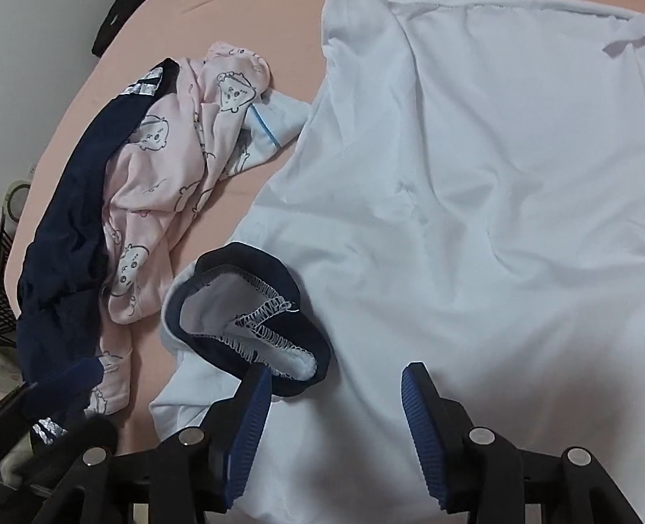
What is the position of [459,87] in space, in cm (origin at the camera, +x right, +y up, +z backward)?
(8.1, 10.6, -17.2)

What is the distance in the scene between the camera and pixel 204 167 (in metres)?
0.23

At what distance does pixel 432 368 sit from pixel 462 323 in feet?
0.08

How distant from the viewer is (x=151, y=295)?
218mm

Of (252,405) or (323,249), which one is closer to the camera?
(252,405)

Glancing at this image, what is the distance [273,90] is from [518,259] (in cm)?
21.7

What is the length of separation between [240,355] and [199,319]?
2.5 centimetres

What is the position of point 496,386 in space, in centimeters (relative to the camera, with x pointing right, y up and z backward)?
(7.1, -5.0, -11.8)

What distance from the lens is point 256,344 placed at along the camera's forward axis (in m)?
0.14

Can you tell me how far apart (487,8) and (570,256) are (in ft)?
0.66

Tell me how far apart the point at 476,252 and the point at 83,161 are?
11.19 inches

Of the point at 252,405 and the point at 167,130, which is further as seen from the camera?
the point at 167,130

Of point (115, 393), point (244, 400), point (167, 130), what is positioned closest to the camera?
point (244, 400)

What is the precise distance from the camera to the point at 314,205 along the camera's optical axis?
176 millimetres

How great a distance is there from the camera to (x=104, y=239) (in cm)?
21.4

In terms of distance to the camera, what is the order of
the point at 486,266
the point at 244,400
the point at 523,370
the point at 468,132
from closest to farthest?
the point at 244,400
the point at 523,370
the point at 486,266
the point at 468,132

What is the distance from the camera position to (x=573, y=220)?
5.00 inches

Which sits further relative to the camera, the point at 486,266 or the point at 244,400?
the point at 486,266

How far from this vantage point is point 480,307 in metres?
0.14

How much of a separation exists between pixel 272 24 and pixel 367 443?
37.8 centimetres

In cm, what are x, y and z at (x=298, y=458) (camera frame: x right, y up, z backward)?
(-1.1, -8.6, -13.1)

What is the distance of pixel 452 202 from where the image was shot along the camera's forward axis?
15.5 centimetres

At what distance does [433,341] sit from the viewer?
0.14m
